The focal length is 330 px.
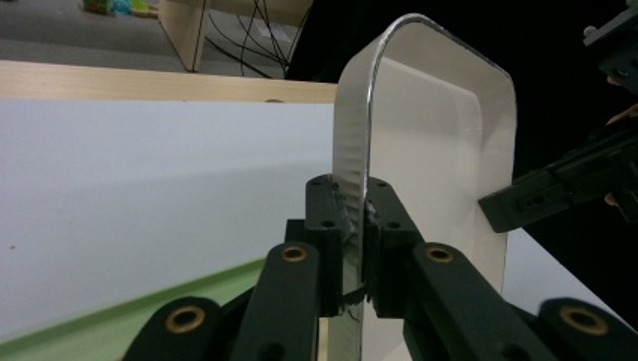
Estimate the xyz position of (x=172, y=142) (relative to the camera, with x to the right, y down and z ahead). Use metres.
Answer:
(-0.151, -0.040, 0.336)

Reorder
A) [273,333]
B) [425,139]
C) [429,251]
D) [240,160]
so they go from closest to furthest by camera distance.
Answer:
[273,333], [429,251], [425,139], [240,160]

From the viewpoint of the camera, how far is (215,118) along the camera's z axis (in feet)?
1.29

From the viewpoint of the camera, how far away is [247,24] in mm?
1808

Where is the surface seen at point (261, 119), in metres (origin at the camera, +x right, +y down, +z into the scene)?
(-0.076, -0.080, 0.429)

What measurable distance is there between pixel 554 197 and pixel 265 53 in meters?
2.26

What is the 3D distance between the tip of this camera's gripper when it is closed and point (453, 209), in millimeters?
119

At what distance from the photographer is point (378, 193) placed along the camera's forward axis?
0.10m

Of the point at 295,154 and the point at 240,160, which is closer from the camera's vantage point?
the point at 240,160

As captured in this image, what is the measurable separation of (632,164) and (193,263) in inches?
10.89

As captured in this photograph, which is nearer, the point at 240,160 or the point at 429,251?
the point at 429,251

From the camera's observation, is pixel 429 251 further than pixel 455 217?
No

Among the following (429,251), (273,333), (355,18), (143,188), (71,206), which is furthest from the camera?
(355,18)

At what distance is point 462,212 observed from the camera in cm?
20.9

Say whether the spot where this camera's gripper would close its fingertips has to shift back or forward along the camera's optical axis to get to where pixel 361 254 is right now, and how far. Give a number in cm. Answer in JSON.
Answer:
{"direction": "back", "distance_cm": 2.4}

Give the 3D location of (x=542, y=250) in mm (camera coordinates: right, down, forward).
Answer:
(326, 102, 473)

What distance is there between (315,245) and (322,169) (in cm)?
32.9

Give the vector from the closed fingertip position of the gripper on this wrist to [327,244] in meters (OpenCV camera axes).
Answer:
(-0.008, 0.008, -0.034)

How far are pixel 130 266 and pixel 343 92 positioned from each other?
0.21m

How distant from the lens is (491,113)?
8.48 inches

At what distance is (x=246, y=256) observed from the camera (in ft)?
0.90

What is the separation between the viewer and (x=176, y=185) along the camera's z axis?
0.981ft

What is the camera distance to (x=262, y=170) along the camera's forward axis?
0.36 m

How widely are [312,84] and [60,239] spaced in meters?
0.48

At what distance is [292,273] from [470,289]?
1.34 inches

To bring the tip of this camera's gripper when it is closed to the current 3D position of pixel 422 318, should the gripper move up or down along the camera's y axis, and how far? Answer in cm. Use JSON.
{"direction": "down", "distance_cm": 2.2}

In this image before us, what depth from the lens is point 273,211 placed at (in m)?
0.32
